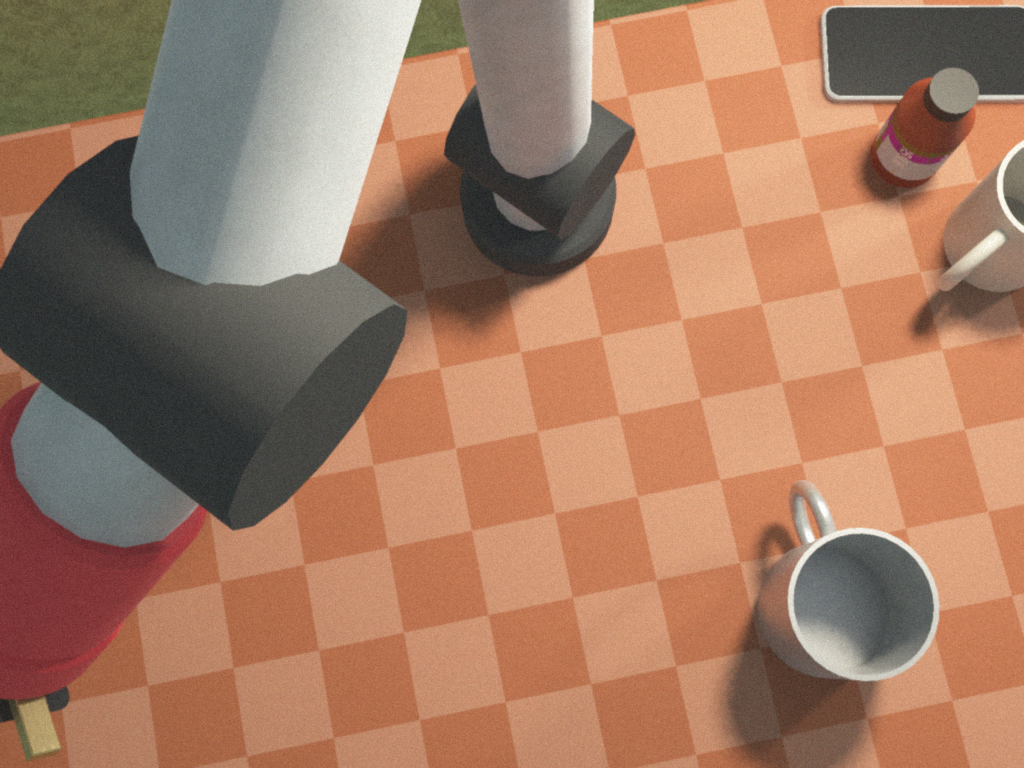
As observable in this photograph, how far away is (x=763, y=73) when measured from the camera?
2.912ft

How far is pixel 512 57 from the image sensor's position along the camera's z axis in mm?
563

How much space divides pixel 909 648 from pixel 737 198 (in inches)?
12.60

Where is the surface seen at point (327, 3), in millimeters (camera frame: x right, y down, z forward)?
(-44, -91, 303)

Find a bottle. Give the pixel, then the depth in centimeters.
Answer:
(925,128), 79.2 centimeters

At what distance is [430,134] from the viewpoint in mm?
880

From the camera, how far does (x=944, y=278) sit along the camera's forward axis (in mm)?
795

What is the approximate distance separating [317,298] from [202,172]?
0.142ft

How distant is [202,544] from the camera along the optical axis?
0.822 m

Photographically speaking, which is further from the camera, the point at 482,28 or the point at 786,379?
the point at 786,379

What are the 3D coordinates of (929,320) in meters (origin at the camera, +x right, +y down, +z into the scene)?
(0.280, -0.043, 0.849)

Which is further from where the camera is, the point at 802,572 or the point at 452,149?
the point at 802,572

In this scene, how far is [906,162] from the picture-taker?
832 mm

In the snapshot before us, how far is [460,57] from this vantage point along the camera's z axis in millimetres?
892

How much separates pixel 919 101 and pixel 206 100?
1.937ft

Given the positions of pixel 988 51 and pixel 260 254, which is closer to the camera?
pixel 260 254

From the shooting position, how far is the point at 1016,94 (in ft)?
2.867

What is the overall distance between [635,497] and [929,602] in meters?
0.195
